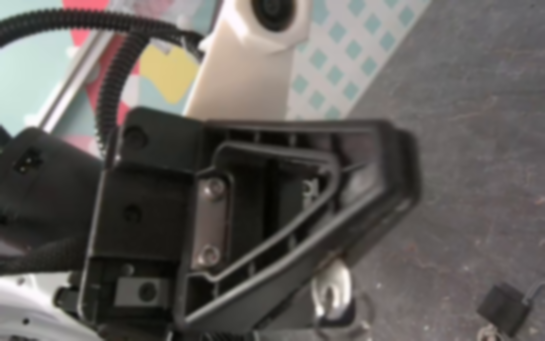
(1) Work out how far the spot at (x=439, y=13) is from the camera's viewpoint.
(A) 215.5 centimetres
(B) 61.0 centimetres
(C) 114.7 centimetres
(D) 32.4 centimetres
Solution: B
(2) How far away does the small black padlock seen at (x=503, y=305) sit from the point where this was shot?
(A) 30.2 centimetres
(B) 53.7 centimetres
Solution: A
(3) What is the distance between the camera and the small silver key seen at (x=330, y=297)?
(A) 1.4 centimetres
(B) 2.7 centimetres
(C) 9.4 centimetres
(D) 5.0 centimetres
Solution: C
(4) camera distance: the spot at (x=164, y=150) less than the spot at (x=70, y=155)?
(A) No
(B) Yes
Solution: B
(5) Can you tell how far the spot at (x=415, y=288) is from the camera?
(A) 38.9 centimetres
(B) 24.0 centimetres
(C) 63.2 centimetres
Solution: A
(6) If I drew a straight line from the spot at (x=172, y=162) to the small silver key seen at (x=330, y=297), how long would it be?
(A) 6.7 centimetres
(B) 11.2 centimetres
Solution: A
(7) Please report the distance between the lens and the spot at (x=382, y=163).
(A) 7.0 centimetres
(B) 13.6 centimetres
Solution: A
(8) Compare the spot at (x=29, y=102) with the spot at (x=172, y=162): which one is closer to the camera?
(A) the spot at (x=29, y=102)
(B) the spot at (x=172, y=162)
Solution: B
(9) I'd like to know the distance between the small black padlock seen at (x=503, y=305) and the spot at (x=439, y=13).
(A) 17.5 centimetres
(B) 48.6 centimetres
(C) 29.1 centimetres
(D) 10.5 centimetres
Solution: B
